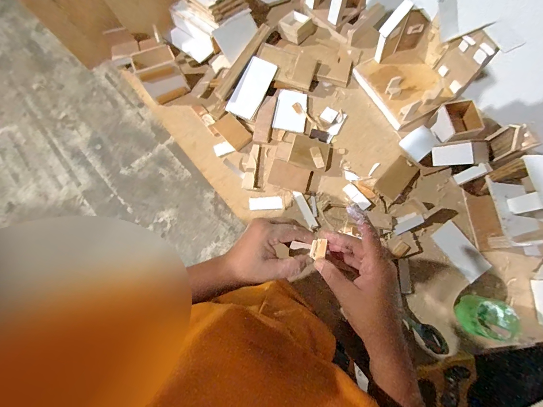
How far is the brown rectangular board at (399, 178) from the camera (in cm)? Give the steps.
Endpoints: (410, 162), (381, 196)
Physical size: about 8.8 cm
Size in pixels = sqrt((410 - 381)^2 + (196 - 162)^2) = 45 px
Focal length: about 270 px
Distance from the camera = focal length * physical size / size in pixels = 270 * 8.8 / 45 = 52.8 cm
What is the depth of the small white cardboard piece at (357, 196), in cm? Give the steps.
Endpoints: (345, 185), (368, 208)
Physical size: about 6.3 cm
Size in pixels = sqrt((368 - 345)^2 + (208 - 185)^2) = 33 px
Distance from the camera = focal length * physical size / size in pixels = 270 * 6.3 / 33 = 51.5 cm
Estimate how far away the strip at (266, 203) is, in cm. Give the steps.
Endpoints: (248, 204), (283, 202)
Physical size: about 6.7 cm
Size in pixels = sqrt((283 - 248)^2 + (204 - 202)^2) = 35 px
Distance from the camera = focal length * physical size / size in pixels = 270 * 6.7 / 35 = 51.7 cm
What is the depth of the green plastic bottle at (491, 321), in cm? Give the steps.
Endpoints: (454, 310), (520, 325)
Physical size: about 10.6 cm
Size in pixels = sqrt((520 - 454)^2 + (325 - 310)^2) = 68 px
Distance from the camera = focal length * physical size / size in pixels = 270 * 10.6 / 68 = 42.1 cm
